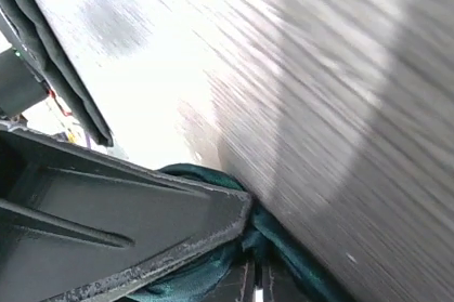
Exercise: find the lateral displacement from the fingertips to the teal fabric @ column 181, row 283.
left 1.0 inches
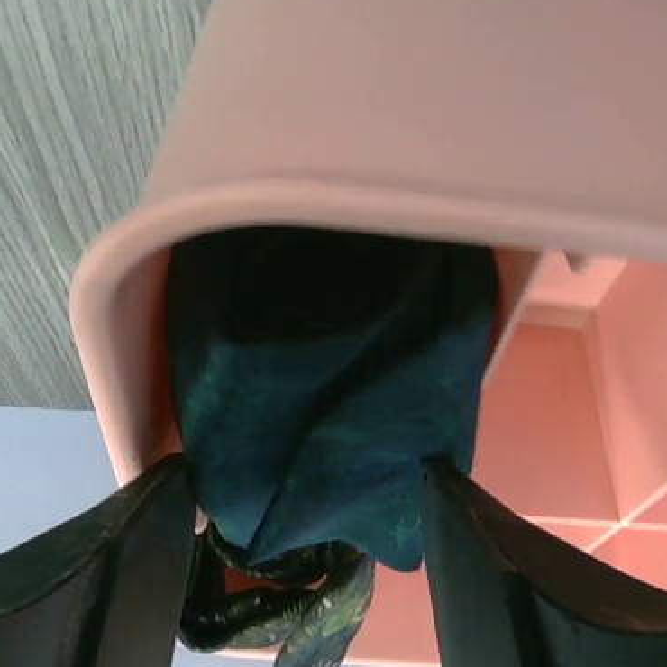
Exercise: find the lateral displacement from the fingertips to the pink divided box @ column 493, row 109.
right 0.9 inches
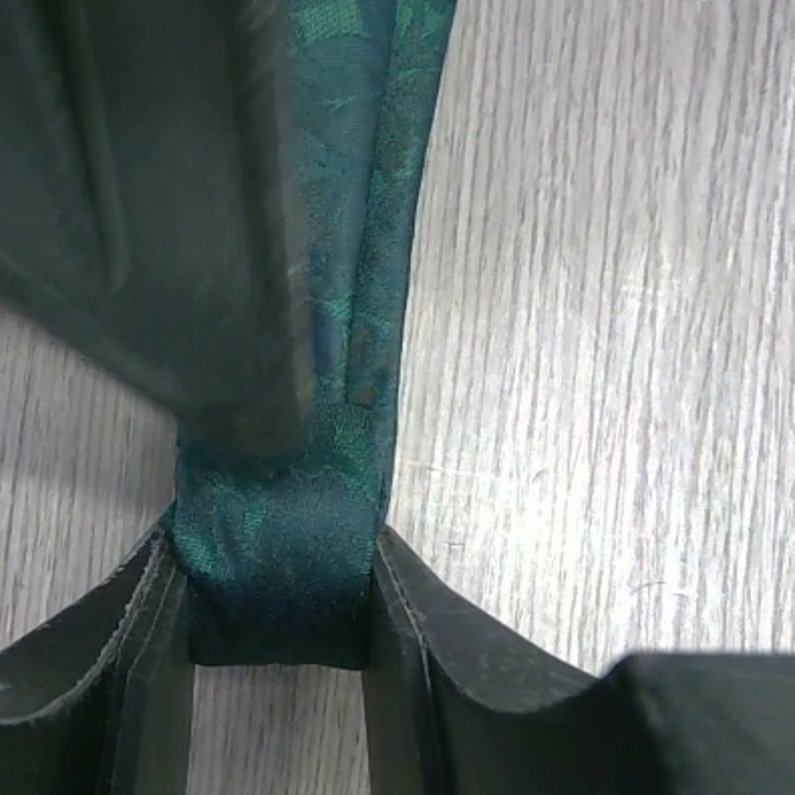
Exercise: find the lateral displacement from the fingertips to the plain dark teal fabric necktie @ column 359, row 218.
right 0.6 inches
